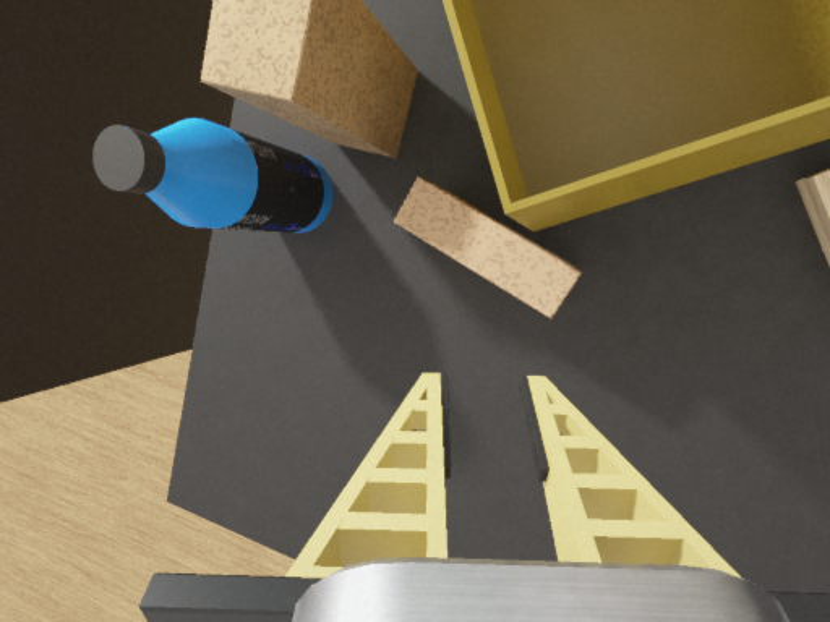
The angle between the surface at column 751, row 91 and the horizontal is 0°.
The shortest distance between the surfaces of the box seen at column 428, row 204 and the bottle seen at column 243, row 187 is 8 cm.
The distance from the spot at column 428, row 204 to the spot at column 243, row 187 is 10 cm.
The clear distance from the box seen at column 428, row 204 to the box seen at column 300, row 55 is 5 cm.
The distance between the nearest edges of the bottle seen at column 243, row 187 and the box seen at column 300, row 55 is 2 cm.
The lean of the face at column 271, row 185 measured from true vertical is 0°.
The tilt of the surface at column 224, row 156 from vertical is 27°.
